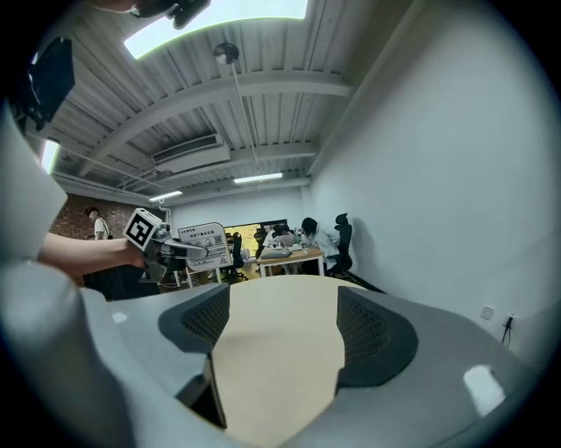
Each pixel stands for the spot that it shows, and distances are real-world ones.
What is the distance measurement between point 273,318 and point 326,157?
2.754 meters

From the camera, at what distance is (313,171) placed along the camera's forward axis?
3.338 m

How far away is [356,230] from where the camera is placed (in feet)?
6.170

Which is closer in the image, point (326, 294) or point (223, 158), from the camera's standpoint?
point (326, 294)

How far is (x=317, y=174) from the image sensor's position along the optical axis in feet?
10.104

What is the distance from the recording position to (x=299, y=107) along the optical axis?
163.9 centimetres

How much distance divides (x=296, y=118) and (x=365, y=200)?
1729 millimetres

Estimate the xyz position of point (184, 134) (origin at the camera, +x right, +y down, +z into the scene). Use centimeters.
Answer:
(-168.3, -152.9, 171.3)

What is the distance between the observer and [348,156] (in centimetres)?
173.1

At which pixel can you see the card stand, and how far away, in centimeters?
(216, 236), 29.7 centimeters

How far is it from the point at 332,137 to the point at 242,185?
9.291ft

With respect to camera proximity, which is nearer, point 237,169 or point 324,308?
point 324,308

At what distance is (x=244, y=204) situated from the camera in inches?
171.45

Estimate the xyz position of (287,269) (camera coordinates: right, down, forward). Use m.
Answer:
(0.084, 0.870, 2.425)

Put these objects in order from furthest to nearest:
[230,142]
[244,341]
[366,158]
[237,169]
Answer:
[237,169] > [230,142] > [366,158] > [244,341]

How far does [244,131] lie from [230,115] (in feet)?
1.430

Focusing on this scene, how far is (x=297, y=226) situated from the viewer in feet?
14.717

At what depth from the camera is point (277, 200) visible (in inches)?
173.72
